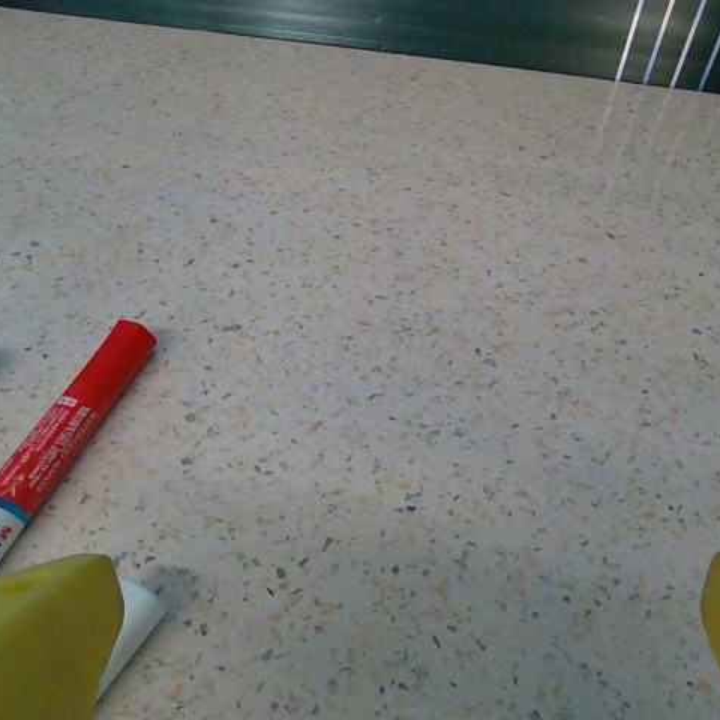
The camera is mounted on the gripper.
[request] After going 190 millimetres forward, am I still short of the red marker at pixel (62, 443)?
[reply] no
[request] Which side would I find the red marker at pixel (62, 443) on relative to my fingers, left or right?
[reply] left
